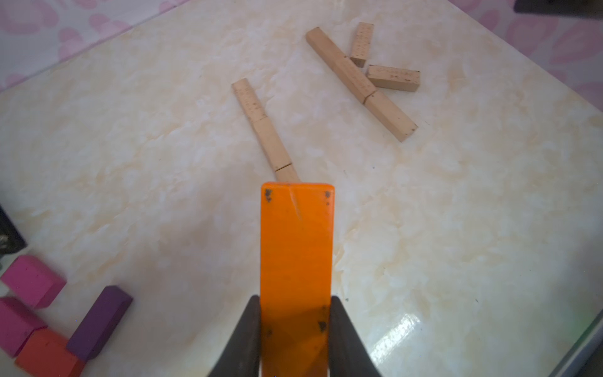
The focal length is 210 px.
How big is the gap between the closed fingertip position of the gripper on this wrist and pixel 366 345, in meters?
0.18

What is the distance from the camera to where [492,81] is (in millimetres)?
322

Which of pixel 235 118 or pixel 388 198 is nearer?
pixel 388 198

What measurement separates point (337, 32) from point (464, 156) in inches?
10.76

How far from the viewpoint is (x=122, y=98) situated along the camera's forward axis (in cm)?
33.0

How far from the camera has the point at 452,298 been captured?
232 millimetres

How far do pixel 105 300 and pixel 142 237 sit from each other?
68 millimetres

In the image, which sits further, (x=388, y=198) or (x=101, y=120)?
(x=101, y=120)

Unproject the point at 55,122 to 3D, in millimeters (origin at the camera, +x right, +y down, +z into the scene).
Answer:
(-363, -91, 319)

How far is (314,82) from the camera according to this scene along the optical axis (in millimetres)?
330

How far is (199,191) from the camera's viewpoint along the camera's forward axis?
0.28 metres

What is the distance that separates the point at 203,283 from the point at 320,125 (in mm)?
243

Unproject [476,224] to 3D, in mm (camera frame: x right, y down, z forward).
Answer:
(221, 43, 256)

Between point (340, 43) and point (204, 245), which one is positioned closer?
point (204, 245)

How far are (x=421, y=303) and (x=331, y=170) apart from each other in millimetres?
175

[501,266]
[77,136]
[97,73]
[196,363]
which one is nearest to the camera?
[196,363]

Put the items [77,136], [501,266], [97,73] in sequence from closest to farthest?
[501,266] → [77,136] → [97,73]

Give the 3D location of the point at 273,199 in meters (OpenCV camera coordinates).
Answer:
(-0.008, 0.004, 0.080)

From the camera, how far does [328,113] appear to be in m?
0.31

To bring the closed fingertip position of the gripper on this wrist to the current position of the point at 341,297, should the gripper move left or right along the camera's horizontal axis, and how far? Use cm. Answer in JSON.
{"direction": "right", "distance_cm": 5.2}

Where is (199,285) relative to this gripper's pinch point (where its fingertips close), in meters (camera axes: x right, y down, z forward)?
(-0.109, 0.055, 0.148)

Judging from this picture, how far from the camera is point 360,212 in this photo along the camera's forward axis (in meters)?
0.26

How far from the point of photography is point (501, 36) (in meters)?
0.40

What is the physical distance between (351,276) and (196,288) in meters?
0.18

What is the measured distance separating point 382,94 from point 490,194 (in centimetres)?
18.4

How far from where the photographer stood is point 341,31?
0.36m

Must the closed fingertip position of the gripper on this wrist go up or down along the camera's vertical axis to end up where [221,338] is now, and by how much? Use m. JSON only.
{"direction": "down", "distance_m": 0.101}
